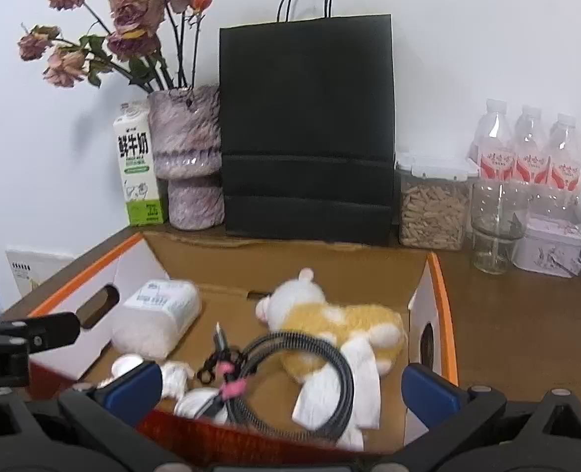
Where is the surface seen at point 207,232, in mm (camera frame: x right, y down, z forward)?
(-138, -7, 607)

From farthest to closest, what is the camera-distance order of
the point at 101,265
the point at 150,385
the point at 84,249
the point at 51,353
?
the point at 84,249, the point at 101,265, the point at 51,353, the point at 150,385

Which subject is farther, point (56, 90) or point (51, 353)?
point (56, 90)

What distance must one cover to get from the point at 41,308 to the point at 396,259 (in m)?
0.335

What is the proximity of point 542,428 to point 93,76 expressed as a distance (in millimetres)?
647

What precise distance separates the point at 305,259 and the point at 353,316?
11.2 centimetres

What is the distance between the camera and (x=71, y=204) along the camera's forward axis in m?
0.845

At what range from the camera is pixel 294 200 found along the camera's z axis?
0.536 meters

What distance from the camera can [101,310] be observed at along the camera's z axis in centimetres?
32.9

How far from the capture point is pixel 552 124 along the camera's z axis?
1.512ft

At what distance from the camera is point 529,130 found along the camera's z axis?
0.469 metres

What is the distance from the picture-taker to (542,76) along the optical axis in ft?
1.464

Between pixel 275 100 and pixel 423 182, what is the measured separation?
0.231m

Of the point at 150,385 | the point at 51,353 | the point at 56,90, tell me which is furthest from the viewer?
the point at 56,90

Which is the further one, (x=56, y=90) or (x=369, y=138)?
(x=56, y=90)

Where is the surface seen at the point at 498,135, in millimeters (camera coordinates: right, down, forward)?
(309, -159, 477)

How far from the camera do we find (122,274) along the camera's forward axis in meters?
0.370

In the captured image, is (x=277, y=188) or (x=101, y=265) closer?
(x=101, y=265)

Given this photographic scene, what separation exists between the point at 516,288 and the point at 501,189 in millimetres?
144

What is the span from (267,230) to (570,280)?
0.464 metres

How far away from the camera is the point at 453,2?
0.450 m

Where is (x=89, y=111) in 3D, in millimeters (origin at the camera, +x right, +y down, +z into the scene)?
(-455, -299, 723)

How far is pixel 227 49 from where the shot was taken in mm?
487
